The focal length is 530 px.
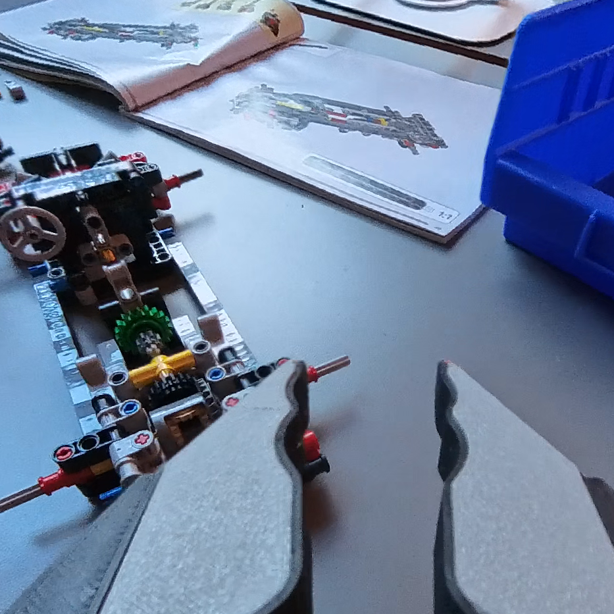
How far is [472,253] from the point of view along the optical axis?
29.6cm

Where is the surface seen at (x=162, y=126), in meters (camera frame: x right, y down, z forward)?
(-0.094, -0.116, 0.416)

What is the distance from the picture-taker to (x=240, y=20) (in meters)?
0.508

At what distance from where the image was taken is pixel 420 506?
0.181m

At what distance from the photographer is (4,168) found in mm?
388

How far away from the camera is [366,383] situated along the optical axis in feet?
0.754

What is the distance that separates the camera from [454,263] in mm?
290

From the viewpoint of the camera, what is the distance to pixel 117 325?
22.6 cm

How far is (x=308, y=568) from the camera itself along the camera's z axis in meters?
0.077

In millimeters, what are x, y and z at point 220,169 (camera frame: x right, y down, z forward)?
(-51, -81, 377)

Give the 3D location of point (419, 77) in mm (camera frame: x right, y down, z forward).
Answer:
(95, -175, 464)

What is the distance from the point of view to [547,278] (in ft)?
0.904
